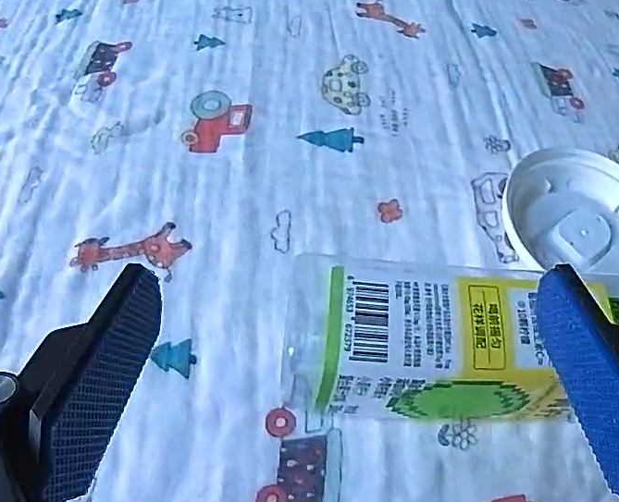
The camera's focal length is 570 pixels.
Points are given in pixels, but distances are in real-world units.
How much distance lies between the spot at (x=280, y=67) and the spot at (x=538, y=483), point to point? Around 256 millimeters.
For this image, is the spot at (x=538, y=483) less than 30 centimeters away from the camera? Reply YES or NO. YES
